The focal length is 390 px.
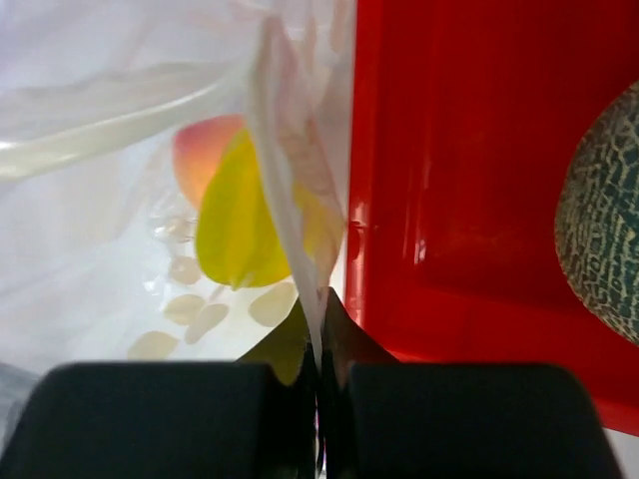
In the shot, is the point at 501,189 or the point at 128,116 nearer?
the point at 501,189

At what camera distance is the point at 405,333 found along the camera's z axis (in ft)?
0.695

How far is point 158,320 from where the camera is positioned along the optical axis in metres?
0.381

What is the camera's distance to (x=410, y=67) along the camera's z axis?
0.699 feet

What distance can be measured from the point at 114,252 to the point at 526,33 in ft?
1.248

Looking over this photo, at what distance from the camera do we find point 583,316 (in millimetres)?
223

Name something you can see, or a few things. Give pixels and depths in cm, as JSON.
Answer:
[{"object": "netted melon", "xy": [604, 214], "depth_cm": 12.7}]

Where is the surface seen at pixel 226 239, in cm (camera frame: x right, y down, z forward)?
(-5.2, -0.3, 20.8)

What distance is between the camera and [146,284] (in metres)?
0.376

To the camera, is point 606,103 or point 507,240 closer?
point 606,103

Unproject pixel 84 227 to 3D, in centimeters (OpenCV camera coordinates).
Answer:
(-24.2, -1.7, 39.3)

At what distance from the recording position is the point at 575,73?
203 mm

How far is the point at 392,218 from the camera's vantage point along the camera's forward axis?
22.6 centimetres

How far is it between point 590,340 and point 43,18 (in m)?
0.508

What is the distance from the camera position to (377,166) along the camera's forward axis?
196 mm

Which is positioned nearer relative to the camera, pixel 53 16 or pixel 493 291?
pixel 493 291

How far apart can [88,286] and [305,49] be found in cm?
34.0

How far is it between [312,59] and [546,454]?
0.855 ft
